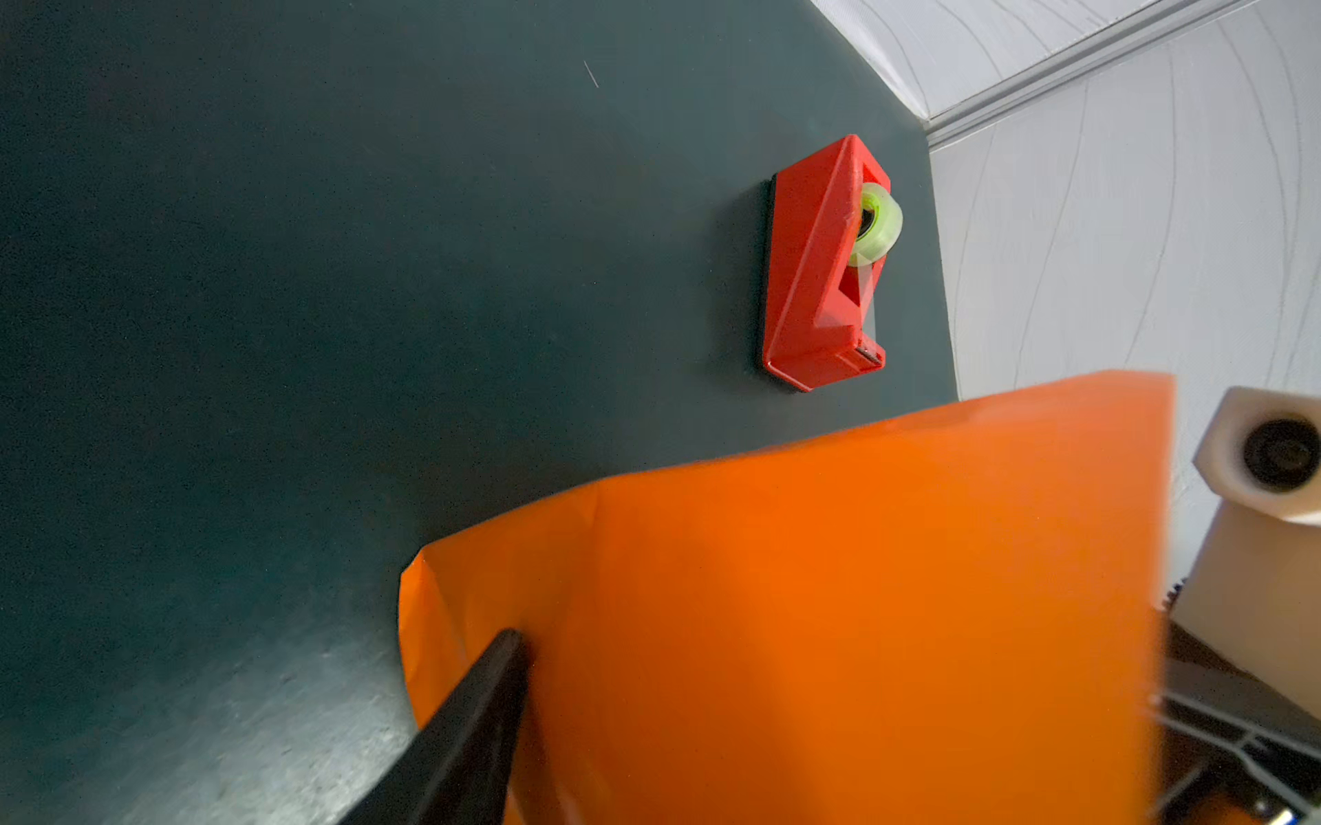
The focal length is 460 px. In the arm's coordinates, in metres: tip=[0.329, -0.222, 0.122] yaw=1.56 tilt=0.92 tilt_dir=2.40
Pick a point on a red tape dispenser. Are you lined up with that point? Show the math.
Red tape dispenser: pixel (836, 218)
Going straight down, the gripper lands at: (451, 582)
Gap right in the image ≈ 0.211 m
Gap up in the image ≈ 0.192 m
Image right, in the arm's axes = (cos(yaw), sin(yaw)) = (cos(1.56), sin(1.56)) = (0.011, 1.000)
Image up, in the arm's axes = (-sin(yaw), cos(yaw)) = (-1.000, 0.011)
Move = gap right * image right + gap up * image up = 0.211 * (0.011, 1.000) + 0.192 * (-1.000, 0.011) = (-0.190, 0.213) m
Target = tip + move = (0.329, -0.222) + (-0.190, 0.213) = (0.139, -0.009) m
Length of the move = sqrt((-0.190)^2 + 0.213^2) = 0.285 m
Lined up (within 0.02 m)? 0.285 >= 0.02, so no
